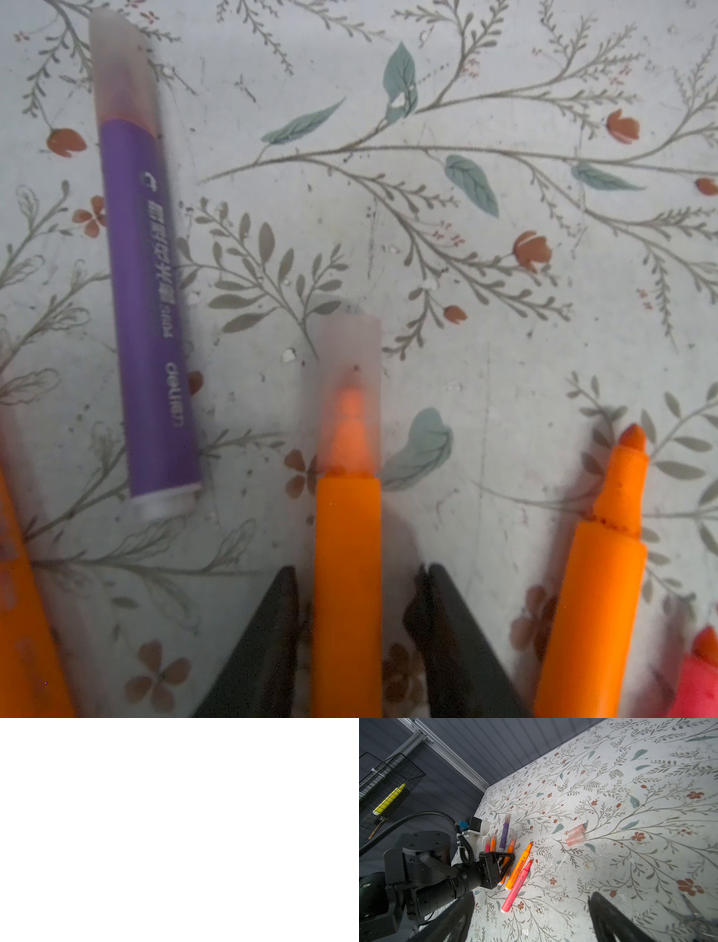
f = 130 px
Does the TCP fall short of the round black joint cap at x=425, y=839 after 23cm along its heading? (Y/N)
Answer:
N
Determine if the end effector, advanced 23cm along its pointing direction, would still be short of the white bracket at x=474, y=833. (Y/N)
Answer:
N
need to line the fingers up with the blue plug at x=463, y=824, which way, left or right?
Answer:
Left
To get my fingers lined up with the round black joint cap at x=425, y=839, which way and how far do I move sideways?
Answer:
15.9cm left
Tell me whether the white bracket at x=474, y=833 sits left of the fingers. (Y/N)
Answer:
Y
